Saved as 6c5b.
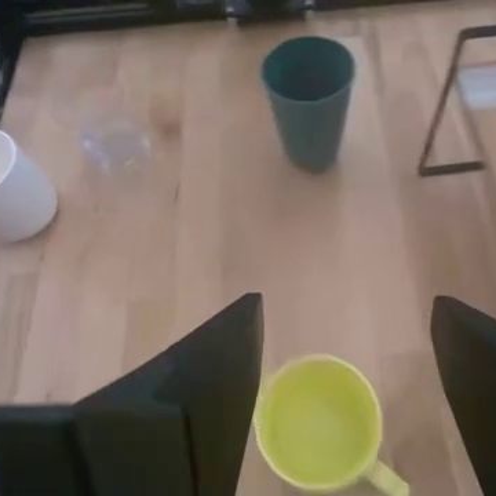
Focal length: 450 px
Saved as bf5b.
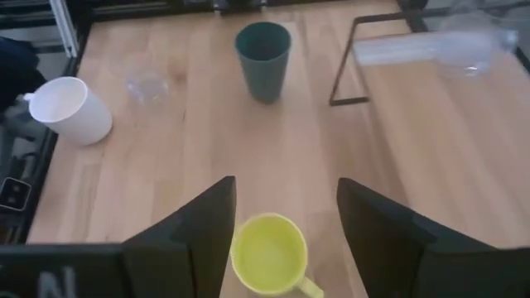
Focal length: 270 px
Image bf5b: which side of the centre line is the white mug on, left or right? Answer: left
